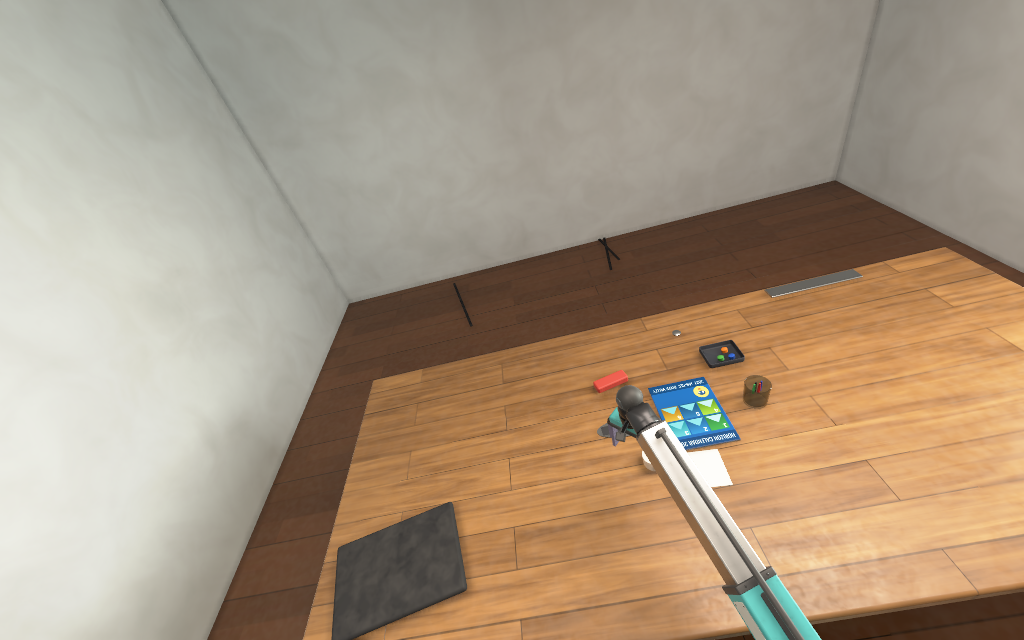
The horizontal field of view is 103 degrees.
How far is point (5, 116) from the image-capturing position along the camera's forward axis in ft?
5.976

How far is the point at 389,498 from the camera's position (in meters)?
1.677

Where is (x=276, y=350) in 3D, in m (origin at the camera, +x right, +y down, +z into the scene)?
(-1.849, 0.239, 3.206)

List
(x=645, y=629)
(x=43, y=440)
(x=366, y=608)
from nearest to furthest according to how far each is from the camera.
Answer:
(x=645, y=629), (x=366, y=608), (x=43, y=440)

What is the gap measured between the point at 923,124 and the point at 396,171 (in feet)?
13.786

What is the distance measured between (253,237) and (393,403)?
7.052 feet

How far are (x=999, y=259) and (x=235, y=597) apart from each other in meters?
5.279

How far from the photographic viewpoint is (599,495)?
1476 mm

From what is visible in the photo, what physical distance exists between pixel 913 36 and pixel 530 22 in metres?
2.814

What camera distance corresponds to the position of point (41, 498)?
1.638m

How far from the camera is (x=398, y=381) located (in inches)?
87.35

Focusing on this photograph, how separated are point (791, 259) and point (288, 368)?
13.680ft

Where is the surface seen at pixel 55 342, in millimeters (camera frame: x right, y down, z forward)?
(-2019, 99, 1806)

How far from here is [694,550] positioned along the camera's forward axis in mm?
1272

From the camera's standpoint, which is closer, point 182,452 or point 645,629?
point 645,629

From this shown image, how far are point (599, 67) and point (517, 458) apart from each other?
3.178m

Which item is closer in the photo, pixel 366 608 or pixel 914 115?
pixel 366 608

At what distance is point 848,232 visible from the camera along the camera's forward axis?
3.404 m

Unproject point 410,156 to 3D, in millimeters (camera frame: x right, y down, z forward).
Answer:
(-906, -1460, 3647)

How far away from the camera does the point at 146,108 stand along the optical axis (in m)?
2.556

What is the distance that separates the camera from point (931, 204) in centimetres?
316.1

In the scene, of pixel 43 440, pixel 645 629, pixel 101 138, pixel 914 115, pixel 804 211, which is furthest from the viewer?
pixel 804 211

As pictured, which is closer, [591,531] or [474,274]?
[591,531]
